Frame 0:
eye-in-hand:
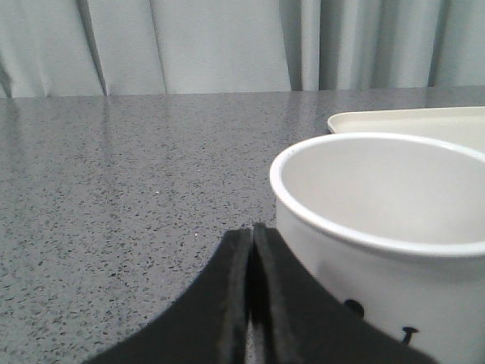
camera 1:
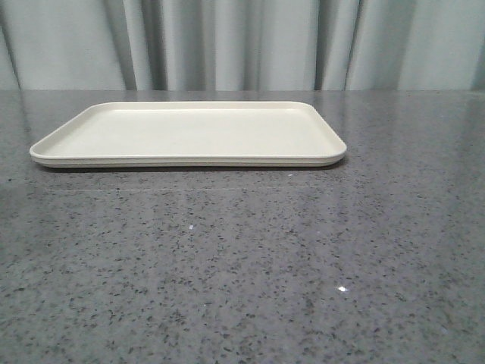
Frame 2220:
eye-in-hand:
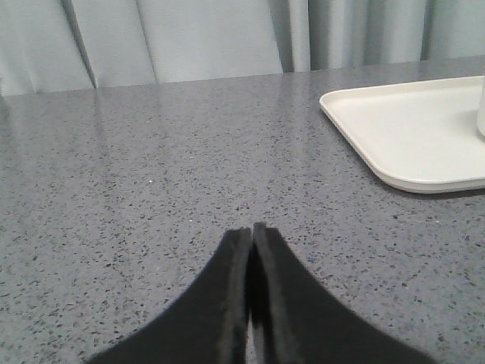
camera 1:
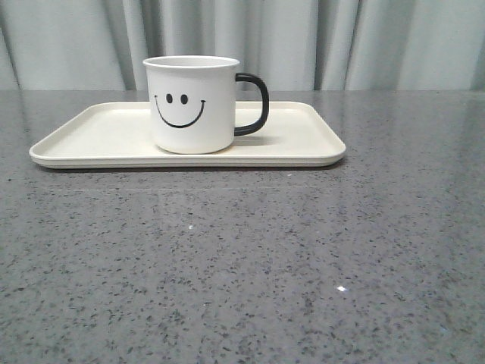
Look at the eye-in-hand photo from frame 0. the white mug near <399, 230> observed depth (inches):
7.8
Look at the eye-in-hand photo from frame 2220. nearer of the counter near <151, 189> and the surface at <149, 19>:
counter near <151, 189>
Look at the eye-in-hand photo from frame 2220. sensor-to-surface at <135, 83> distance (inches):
23.1
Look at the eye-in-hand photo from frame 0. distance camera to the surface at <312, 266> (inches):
5.3
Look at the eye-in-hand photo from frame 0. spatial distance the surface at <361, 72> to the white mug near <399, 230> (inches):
18.6
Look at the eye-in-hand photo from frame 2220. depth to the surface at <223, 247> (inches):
4.2
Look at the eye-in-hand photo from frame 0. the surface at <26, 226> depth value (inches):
11.2
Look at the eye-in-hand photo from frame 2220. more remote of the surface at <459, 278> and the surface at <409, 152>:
surface at <409, 152>
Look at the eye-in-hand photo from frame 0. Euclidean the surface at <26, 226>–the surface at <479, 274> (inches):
10.8
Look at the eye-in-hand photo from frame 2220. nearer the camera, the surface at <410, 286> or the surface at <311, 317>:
surface at <311, 317>
